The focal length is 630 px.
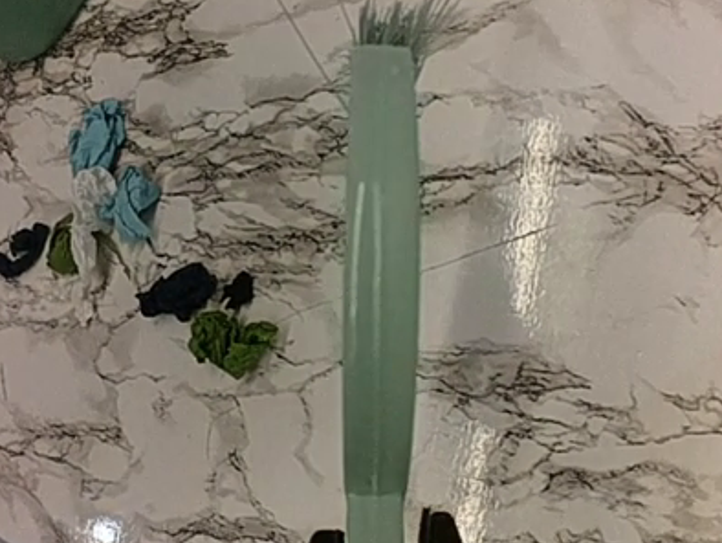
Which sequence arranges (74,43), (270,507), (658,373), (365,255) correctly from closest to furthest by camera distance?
(365,255), (658,373), (270,507), (74,43)

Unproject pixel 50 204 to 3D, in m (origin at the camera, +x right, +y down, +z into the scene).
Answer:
(-0.232, -0.048, 0.432)

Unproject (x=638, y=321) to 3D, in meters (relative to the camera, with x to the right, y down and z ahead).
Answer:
(0.145, 0.027, 0.309)

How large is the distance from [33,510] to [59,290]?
0.537 ft

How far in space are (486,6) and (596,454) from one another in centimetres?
26.6

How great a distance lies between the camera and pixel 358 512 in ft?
0.272

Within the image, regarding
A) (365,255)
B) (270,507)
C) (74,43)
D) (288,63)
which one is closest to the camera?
(365,255)

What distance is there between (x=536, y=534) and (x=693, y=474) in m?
0.088

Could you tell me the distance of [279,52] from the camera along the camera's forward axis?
39.5cm

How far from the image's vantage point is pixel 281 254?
37.1 centimetres

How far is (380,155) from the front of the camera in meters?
0.084

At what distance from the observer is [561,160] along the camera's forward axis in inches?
13.10

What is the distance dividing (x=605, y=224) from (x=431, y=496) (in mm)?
172

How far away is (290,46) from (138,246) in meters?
0.165

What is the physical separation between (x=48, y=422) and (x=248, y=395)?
0.163m

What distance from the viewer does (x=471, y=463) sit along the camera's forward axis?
0.321 meters

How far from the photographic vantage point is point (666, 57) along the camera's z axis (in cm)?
32.4

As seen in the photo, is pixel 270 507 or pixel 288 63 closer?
pixel 270 507

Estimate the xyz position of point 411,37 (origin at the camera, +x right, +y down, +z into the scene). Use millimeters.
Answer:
(31, -143, 369)

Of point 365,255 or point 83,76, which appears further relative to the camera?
point 83,76

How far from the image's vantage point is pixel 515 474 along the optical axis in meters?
0.314

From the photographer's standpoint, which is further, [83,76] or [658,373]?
[83,76]

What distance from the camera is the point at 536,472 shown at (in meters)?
0.311
